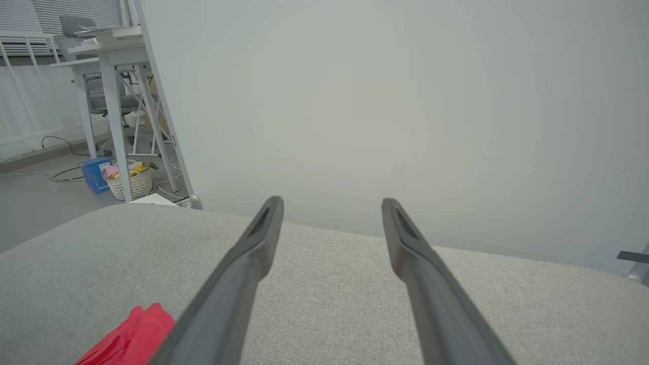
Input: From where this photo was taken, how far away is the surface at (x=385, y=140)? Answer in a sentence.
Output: The z-distance from the camera to the surface at (x=385, y=140) is 54.4 cm.
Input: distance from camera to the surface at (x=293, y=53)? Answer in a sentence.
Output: The z-distance from the camera to the surface at (x=293, y=53) is 54.0 cm.
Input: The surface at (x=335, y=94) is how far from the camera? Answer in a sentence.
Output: The depth of the surface at (x=335, y=94) is 54.3 cm.
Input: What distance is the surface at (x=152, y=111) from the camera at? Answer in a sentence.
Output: The distance from the camera to the surface at (x=152, y=111) is 138.5 cm.
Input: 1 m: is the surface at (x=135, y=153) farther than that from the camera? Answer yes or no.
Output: Yes
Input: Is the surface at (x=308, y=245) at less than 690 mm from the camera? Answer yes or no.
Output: Yes
